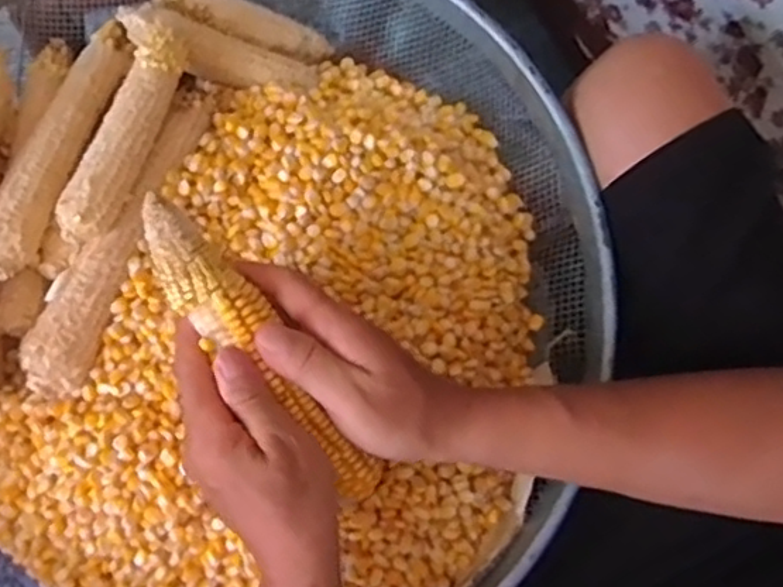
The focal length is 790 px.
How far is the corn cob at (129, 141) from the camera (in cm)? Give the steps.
Opposite edges: (157, 8), (77, 248)
Real size ≈ 16.5 cm
Size in pixels = √((157 - 77)² + (248 - 8)²) = 253 px
Depth = focal length · real size / size in pixels = 790 · 16.5 / 253 = 51.5 cm
